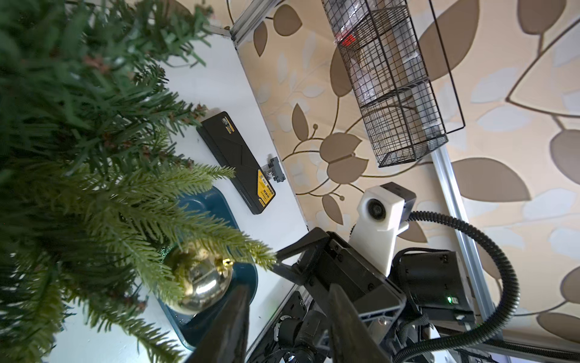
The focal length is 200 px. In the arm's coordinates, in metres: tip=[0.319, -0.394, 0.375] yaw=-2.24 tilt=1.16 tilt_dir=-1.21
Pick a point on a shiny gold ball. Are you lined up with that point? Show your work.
Shiny gold ball: at (201, 282)
Spot straight below the gripper: (195, 291)
Offset right in the image ≈ 0.003 m
Offset up in the image ≈ 0.005 m
Image right, in the arm's axes = (cos(yaw), sin(yaw)) = (cos(-2.24), sin(-2.24)) = (-0.620, -0.784)
Image up, in the arm's axes = (-sin(yaw), cos(yaw)) = (0.784, -0.620)
Move = offset right * image right + offset up * image up = 0.003 * (-0.620, -0.784) + 0.005 * (0.784, -0.620) = (0.002, -0.005) m
Goal = tip + move = (0.319, -0.394) + (0.002, -0.005) = (0.321, -0.399) m
Length of the move = sqrt(0.002^2 + (-0.005)^2) = 0.005 m
Lined up (within 0.02 m)? 0.005 < 0.02, so yes
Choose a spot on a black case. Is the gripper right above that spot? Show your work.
Black case: at (238, 160)
Spot straight below the gripper: (195, 291)
Offset right in the image ≈ 0.169 m
Offset up in the image ≈ 0.264 m
Image right, in the arm's axes = (cos(yaw), sin(yaw)) = (cos(-2.24), sin(-2.24)) = (-0.620, -0.784)
Image up, in the arm's axes = (-sin(yaw), cos(yaw)) = (0.784, -0.620)
Move = offset right * image right + offset up * image up = 0.169 * (-0.620, -0.784) + 0.264 * (0.784, -0.620) = (0.102, -0.296) m
Goal = tip + move = (0.319, -0.394) + (0.102, -0.296) = (0.421, -0.690) m
Length of the move = sqrt(0.102^2 + (-0.296)^2) = 0.313 m
Lined up (within 0.02 m)? 0.313 >= 0.02, so no
